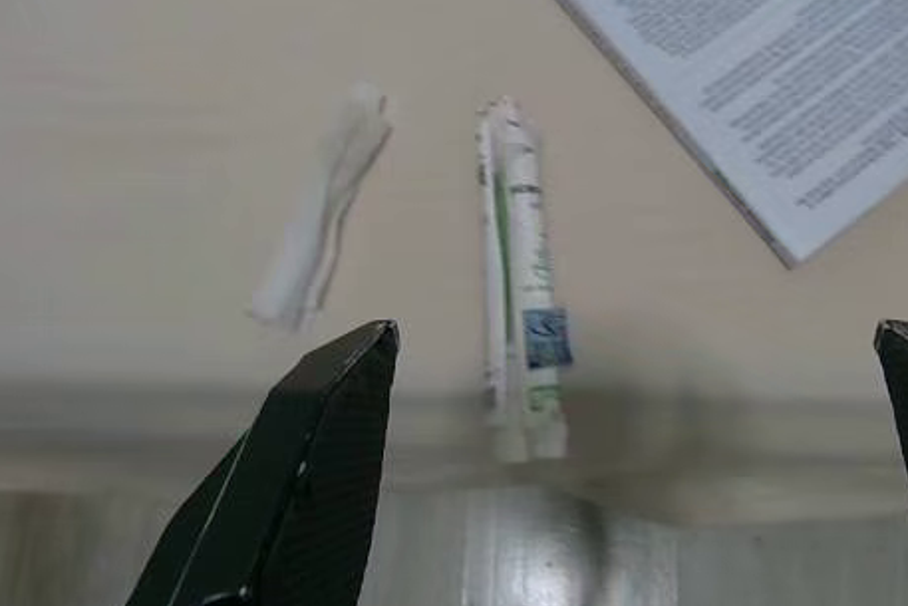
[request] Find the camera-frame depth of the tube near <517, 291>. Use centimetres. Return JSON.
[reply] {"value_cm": 33.4}
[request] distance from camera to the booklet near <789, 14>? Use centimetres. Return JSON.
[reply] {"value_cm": 36.4}
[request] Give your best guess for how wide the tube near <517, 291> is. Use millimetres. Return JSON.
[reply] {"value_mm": 28}
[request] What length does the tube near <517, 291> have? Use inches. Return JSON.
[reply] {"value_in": 6.0}
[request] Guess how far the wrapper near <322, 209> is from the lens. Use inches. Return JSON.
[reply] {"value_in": 14.0}
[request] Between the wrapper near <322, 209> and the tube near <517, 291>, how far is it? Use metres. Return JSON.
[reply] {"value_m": 0.097}
